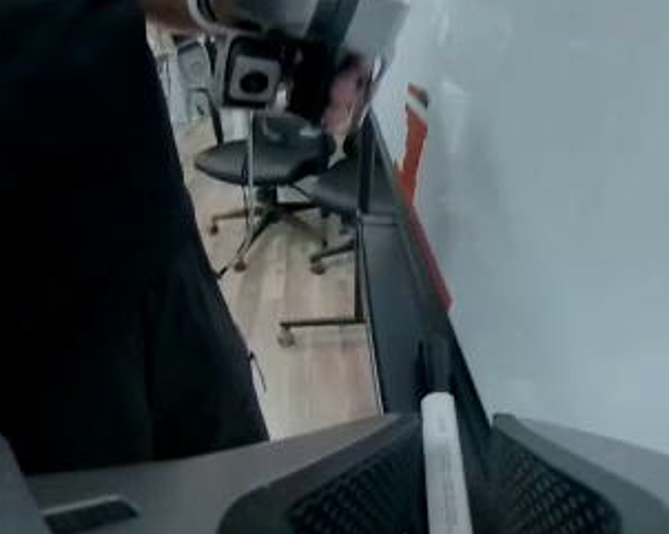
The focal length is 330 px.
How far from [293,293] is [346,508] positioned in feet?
6.29

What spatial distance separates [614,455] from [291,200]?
2346mm

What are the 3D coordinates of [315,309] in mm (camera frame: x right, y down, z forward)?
(-104, 223, 1862)

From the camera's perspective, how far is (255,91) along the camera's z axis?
0.21 meters

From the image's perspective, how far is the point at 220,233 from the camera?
2541mm

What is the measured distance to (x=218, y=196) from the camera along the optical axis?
2920 millimetres

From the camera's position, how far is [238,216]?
8.097ft

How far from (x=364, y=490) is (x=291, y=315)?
5.958 ft

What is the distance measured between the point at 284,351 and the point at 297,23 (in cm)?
171.2

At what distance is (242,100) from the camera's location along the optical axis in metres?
0.21

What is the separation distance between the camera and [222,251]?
239.6cm

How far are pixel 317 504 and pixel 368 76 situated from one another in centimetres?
18.0

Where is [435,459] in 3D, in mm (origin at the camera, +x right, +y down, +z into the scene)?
(30, 66, 102)

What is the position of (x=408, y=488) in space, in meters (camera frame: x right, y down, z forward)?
(0.020, 0.074, 0.100)

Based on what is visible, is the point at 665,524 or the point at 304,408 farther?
the point at 304,408

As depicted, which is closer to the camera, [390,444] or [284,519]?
[284,519]

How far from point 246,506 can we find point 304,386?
1.59m

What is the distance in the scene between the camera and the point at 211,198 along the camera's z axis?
115.59 inches

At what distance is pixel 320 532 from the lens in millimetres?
70

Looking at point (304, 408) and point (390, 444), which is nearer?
point (390, 444)

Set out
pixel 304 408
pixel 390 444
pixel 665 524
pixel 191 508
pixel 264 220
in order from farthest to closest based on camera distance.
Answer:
1. pixel 264 220
2. pixel 304 408
3. pixel 390 444
4. pixel 191 508
5. pixel 665 524

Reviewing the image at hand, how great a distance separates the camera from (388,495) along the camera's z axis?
3.64 inches

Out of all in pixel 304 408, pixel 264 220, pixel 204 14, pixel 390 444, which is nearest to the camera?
pixel 390 444
